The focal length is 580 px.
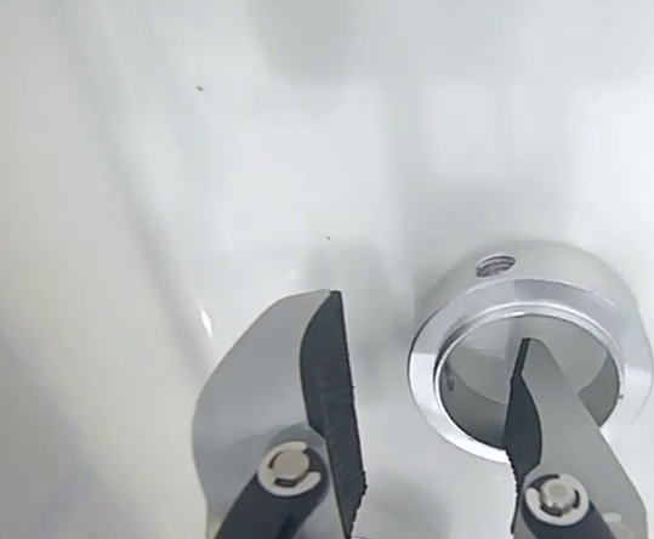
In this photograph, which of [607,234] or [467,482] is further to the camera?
[467,482]

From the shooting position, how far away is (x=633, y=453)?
0.13 meters

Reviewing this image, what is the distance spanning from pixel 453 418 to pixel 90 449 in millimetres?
116

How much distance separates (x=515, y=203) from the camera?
4.29 inches

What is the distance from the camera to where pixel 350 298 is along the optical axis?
128 millimetres

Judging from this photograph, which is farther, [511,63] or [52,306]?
[52,306]

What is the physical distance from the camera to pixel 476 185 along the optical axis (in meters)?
0.11

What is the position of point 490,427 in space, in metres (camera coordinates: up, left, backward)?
(-0.034, -0.036, -0.121)

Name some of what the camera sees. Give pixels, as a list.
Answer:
- metal ring (572, 288)

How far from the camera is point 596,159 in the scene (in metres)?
0.10

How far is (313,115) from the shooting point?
4.40 inches

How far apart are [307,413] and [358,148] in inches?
1.98

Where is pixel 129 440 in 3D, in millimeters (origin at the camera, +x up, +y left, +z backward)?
(-50, 58, -174)

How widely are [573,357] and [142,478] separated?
0.14 m

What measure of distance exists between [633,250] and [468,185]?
1.38 inches

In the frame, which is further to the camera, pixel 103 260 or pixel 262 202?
pixel 103 260

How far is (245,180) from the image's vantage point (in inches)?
4.78

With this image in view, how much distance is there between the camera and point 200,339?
14.6 cm
